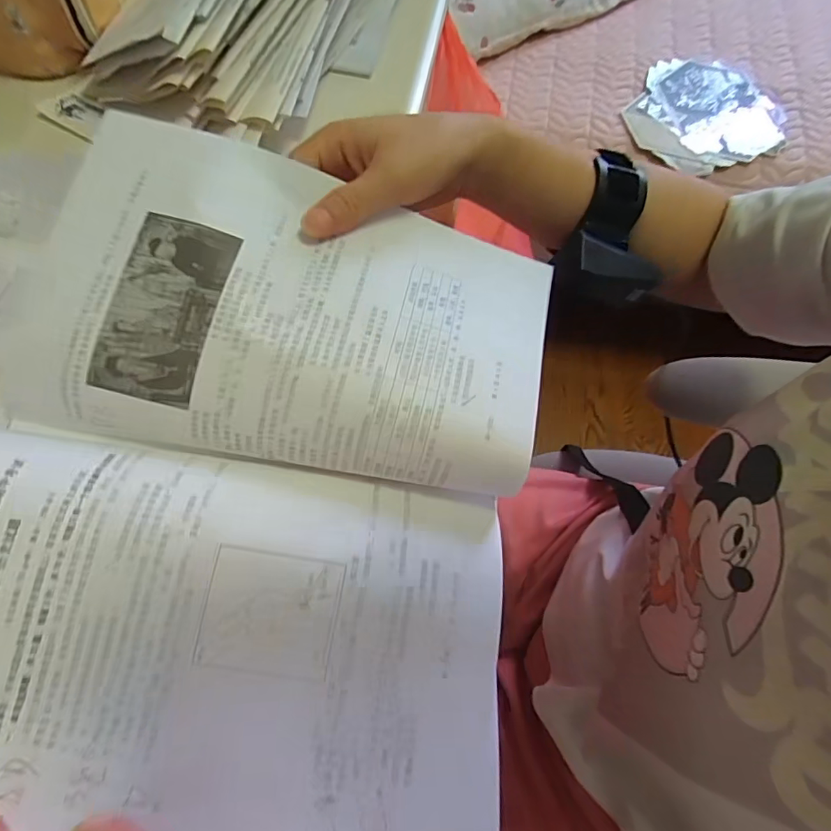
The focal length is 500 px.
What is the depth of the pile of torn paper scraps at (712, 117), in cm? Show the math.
Opposite edges: (621, 117), (786, 118)
Real span ≈ 26.0 cm
Span in the image = √((786 - 621)² + (118 - 117)²) = 165 px
Depth = focal length × real span / span in the image = 500 × 26.0 / 165 = 78.8 cm
